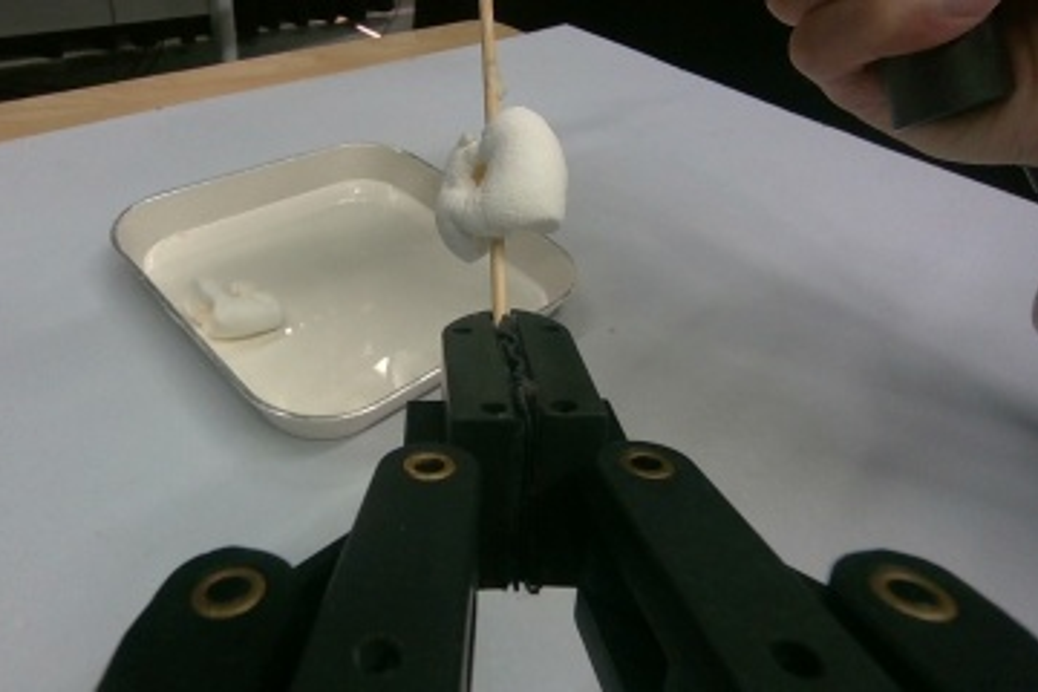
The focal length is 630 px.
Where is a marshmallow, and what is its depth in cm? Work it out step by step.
Pixel: (234, 312)
Edge pixels: (194, 307), (280, 318)
Span in the image = √((280 - 194)² + (318 - 307)²) = 87 px
Physical span ≈ 3.1 cm
Depth = focal length · physical span / span in the image = 630 · 3.1 / 87 = 22.4 cm
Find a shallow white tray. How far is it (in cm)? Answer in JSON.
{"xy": [307, 226], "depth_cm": 28.9}
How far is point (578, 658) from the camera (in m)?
0.16
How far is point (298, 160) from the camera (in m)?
0.30
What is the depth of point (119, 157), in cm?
31.7
